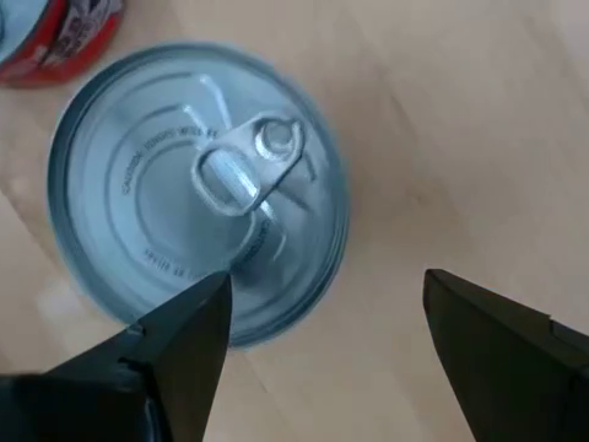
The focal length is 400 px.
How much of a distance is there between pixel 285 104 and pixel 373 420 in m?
0.127

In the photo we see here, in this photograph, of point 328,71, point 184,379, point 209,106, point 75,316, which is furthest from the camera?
point 75,316

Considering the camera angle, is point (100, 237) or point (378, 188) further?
point (378, 188)

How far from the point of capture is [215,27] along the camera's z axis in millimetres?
135

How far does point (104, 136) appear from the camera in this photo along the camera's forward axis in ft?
0.361

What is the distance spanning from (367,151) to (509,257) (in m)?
0.062

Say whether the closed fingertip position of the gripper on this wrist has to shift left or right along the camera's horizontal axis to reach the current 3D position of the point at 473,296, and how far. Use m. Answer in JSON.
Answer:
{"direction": "right", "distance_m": 0.030}

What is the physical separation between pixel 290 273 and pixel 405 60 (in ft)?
0.257

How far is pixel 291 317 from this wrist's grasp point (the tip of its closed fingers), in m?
0.017

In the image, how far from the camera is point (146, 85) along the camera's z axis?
106 millimetres

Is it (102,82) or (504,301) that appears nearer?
(504,301)

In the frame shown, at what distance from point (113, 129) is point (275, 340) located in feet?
0.316

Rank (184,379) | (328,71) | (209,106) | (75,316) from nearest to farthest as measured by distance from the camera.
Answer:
1. (184,379)
2. (209,106)
3. (328,71)
4. (75,316)

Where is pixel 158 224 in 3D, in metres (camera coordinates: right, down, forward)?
(-0.038, 0.001, 0.113)

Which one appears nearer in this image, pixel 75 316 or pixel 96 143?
pixel 96 143

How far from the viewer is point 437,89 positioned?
13.1 centimetres

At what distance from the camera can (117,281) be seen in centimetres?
11.9

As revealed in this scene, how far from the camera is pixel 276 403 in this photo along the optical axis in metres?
0.163

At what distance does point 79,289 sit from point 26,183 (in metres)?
0.047

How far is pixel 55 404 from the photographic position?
0.126 feet

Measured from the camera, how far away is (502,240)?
5.47 inches

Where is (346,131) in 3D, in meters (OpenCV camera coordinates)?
(0.018, -0.030, 0.137)

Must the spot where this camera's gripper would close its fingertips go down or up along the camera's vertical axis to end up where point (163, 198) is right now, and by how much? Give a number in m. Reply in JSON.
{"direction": "up", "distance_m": 0.025}

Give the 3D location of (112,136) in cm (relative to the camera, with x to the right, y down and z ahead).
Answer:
(-5.0, -2.3, 11.0)

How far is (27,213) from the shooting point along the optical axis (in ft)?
0.518

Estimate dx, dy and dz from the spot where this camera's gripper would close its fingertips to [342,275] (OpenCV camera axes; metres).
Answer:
(0.009, 0.002, 0.039)

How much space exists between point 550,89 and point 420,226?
2.33 inches
